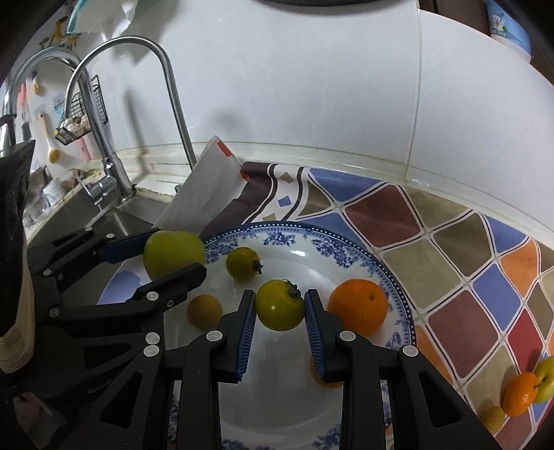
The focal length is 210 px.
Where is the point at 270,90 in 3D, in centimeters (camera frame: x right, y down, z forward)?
(-1.1, -17.5, 20.9)

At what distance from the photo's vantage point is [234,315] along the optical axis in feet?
0.308

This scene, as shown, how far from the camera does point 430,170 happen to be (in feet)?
0.616

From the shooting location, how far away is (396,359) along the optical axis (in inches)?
2.47

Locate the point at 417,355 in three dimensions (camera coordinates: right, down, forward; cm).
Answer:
(5.2, 4.5, 6.0)

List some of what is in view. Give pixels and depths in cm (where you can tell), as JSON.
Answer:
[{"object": "table", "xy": [461, 277], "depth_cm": 15.8}, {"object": "small yellow-orange fruit", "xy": [204, 311], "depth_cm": 14.1}, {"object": "yellow-green fruit", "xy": [545, 379]}, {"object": "small yellowish fruit", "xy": [492, 417]}, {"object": "orange", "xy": [357, 307], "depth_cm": 12.2}, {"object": "mandarin", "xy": [519, 395]}]

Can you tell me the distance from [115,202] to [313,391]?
1.639 feet

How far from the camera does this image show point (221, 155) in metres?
0.234

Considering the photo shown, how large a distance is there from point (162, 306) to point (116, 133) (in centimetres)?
57.6

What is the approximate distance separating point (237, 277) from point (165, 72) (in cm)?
20.8

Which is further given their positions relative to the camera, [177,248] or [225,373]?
[177,248]

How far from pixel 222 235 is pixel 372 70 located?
23.0cm

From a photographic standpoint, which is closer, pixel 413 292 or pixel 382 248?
pixel 413 292

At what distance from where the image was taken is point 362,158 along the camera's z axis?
0.727 ft

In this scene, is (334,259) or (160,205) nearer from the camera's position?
(334,259)

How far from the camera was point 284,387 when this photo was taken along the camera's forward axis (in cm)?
11.6

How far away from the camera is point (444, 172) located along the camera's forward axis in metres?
0.180

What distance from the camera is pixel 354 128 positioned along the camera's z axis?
203 millimetres
